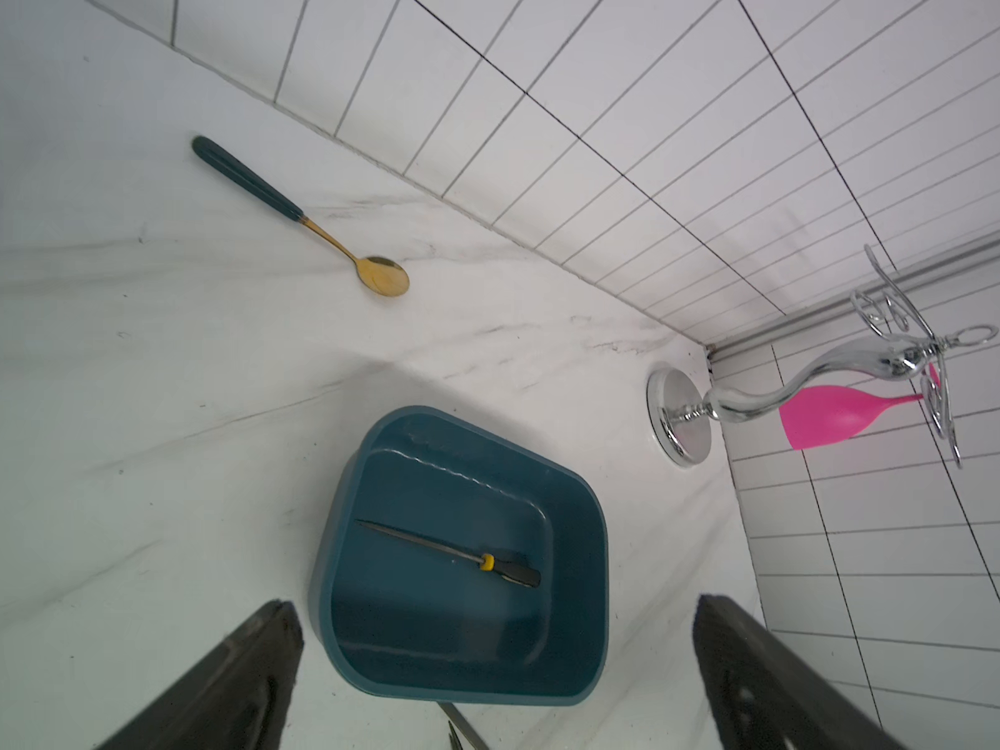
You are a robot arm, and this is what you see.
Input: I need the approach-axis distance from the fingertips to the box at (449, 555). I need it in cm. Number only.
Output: 19.0
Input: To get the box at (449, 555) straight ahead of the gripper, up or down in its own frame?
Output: down
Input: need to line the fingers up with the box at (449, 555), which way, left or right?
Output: left
